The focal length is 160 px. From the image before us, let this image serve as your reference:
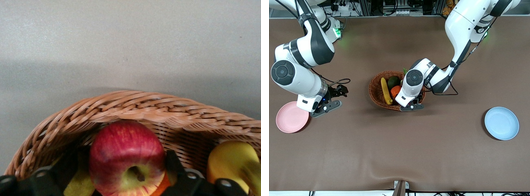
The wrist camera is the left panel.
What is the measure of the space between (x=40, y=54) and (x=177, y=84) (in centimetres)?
15.5

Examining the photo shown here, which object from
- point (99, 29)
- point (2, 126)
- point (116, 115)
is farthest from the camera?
point (2, 126)

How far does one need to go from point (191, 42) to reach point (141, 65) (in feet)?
0.19

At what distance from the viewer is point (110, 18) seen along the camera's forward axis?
0.539 feet

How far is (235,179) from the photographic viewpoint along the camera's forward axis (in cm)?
12.9

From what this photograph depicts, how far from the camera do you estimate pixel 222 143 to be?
0.501ft

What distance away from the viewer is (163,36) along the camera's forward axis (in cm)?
17.0

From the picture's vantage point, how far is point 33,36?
0.17 meters

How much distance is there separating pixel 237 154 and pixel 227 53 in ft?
0.35

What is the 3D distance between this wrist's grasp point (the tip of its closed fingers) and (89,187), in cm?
4.0

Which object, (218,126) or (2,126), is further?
(2,126)

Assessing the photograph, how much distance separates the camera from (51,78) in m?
0.18

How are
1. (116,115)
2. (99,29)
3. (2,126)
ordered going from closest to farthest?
1. (116,115)
2. (99,29)
3. (2,126)

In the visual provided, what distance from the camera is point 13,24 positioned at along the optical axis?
16.3cm

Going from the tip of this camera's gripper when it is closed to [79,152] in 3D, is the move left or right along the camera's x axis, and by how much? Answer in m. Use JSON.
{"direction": "left", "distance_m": 0.042}

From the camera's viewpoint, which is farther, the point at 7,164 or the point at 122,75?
the point at 7,164

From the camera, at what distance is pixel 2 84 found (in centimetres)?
17.6

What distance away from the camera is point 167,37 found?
170mm

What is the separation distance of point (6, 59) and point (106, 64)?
109 mm

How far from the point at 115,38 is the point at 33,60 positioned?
93mm

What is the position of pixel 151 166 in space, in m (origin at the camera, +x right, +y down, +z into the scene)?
(0.017, 0.056, 0.132)

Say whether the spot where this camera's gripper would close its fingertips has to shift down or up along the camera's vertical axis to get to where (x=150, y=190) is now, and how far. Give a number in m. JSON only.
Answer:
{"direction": "down", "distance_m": 0.019}

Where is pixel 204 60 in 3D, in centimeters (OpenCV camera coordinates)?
(8.2, -4.3, 17.7)

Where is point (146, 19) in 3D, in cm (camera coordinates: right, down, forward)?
(1.6, -8.4, 16.5)

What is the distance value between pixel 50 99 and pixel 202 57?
17.9cm

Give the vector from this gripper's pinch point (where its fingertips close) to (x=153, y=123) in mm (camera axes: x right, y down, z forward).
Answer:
(35, -36, 13)

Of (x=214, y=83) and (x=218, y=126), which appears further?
(x=214, y=83)
